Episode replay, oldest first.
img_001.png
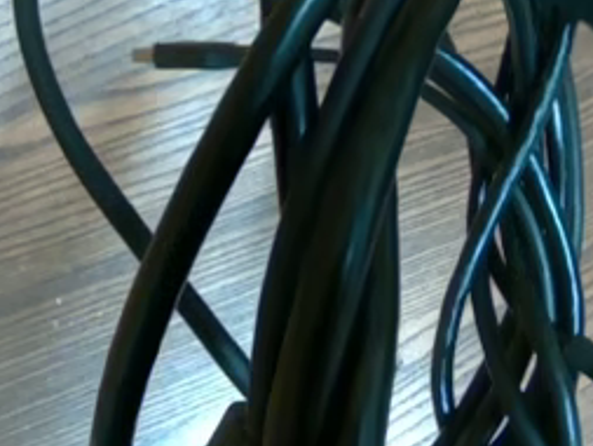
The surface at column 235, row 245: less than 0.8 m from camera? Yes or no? Yes
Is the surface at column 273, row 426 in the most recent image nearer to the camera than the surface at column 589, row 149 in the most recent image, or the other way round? surface at column 273, row 426 in the most recent image
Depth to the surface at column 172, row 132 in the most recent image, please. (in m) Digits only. 0.356
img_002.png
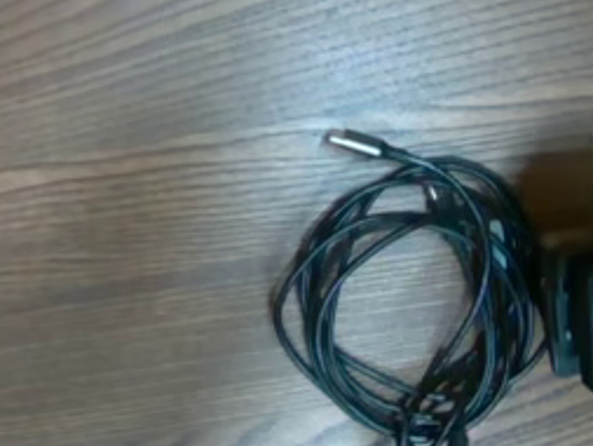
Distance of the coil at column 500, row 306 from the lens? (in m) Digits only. 0.436
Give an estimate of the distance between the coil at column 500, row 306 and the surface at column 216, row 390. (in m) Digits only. 0.168
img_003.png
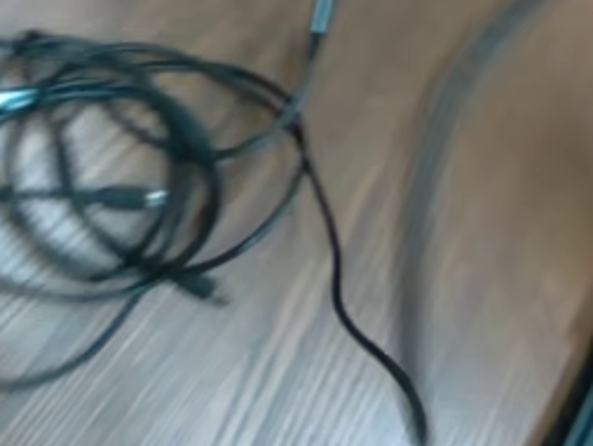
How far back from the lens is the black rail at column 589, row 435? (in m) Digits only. 0.499
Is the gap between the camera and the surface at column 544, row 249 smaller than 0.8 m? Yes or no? Yes
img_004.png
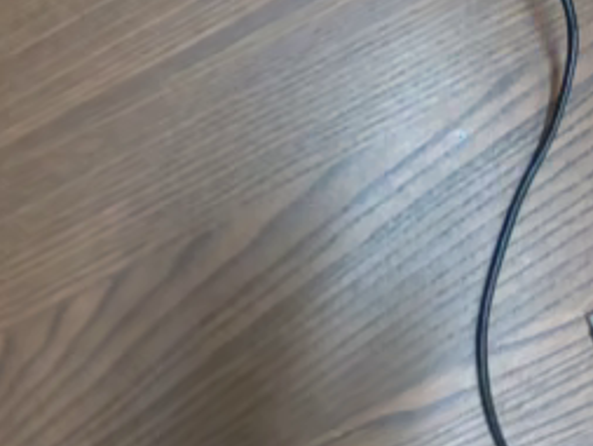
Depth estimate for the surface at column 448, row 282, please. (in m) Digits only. 0.391
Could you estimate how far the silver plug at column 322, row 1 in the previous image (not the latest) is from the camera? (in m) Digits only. 0.463
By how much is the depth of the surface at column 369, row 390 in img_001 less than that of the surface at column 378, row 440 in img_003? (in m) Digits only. 0.375
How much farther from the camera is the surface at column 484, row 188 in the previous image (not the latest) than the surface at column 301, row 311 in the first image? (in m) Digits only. 0.421
